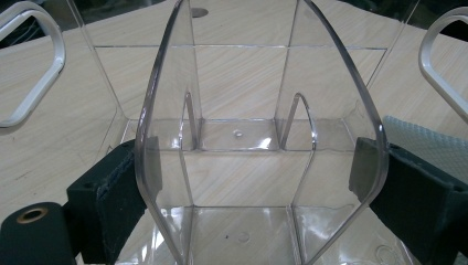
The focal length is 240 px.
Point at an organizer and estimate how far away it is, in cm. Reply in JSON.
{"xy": [244, 149], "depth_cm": 23.3}
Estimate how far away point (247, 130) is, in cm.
25.0
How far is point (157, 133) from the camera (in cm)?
8.7
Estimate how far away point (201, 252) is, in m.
0.172
